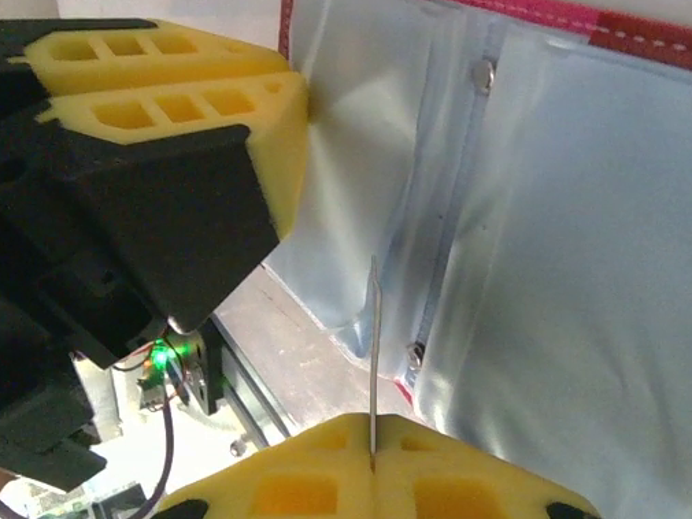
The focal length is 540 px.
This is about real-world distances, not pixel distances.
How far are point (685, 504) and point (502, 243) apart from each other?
5.8 cm

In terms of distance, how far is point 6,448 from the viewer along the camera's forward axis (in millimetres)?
99

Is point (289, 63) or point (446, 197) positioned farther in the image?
point (289, 63)

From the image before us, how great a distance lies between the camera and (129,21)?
0.14m

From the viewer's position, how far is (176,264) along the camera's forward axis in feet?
0.39

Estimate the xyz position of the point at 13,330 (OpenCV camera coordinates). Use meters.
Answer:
(-0.056, 0.012, 0.093)

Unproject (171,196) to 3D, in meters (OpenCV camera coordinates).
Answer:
(-0.034, -0.012, 0.107)

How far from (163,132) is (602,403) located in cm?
10.0

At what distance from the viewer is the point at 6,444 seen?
0.324 ft

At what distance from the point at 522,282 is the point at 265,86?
0.07 meters

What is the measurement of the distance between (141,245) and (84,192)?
0.02 meters

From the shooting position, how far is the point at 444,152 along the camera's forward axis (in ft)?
0.38

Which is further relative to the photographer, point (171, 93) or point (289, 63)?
point (289, 63)

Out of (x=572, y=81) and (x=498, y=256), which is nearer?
(x=572, y=81)

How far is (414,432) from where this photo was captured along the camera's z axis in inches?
3.26

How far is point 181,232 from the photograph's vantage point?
0.375 ft

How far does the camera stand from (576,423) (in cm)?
10.9

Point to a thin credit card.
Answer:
[373, 359]
